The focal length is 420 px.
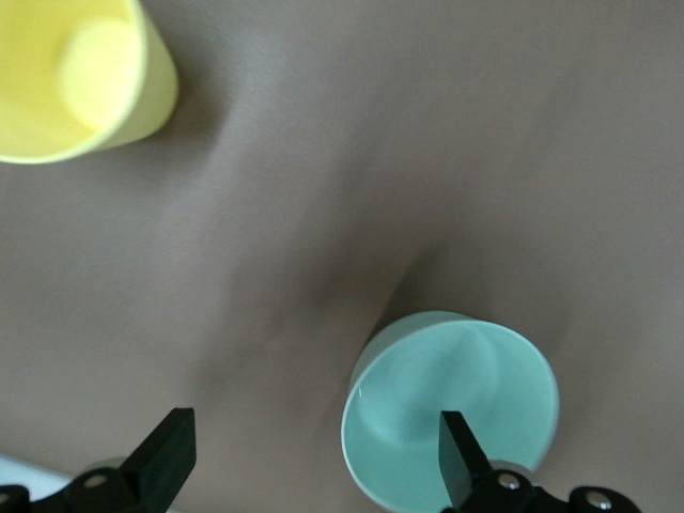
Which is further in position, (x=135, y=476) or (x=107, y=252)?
(x=107, y=252)

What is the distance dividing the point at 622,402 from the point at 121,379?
11.93 inches

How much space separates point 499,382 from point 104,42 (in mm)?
267

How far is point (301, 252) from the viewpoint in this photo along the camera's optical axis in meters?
0.219

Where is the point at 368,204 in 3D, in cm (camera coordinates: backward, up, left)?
(-21.6, 2.9, -1.2)

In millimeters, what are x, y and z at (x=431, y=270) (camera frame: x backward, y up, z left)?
(-229, -5, -47)

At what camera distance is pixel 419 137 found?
21.0 cm

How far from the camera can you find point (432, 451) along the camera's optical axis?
0.822ft

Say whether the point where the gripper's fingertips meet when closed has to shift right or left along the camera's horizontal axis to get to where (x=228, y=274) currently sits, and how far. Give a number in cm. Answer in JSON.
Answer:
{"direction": "left", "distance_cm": 5.1}

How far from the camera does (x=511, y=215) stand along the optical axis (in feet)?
0.739

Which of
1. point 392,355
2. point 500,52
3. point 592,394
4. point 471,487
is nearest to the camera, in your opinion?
point 471,487

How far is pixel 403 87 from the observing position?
0.203 meters

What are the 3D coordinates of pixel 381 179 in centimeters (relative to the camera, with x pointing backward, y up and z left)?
(-21.3, 4.2, -1.8)

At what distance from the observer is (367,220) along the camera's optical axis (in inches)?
8.59

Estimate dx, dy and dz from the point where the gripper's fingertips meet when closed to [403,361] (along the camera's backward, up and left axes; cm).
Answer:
(-7.5, 0.4, -4.4)

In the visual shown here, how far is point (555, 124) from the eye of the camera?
215mm

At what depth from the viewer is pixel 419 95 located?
0.673ft

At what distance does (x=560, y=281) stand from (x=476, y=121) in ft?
0.343

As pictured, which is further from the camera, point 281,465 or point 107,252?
point 281,465

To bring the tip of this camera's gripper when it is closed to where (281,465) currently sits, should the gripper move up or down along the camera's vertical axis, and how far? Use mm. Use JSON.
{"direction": "down", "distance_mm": 62}

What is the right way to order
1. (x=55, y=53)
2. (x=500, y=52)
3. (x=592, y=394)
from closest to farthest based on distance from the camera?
(x=55, y=53) < (x=500, y=52) < (x=592, y=394)

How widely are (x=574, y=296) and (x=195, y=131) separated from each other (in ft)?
0.743

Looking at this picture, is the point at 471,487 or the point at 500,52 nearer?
the point at 471,487

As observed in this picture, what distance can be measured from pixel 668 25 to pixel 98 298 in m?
0.323

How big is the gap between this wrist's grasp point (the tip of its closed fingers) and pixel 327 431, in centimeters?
9.2

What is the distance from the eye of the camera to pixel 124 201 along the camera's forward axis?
0.203 metres

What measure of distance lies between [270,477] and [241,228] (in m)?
0.154
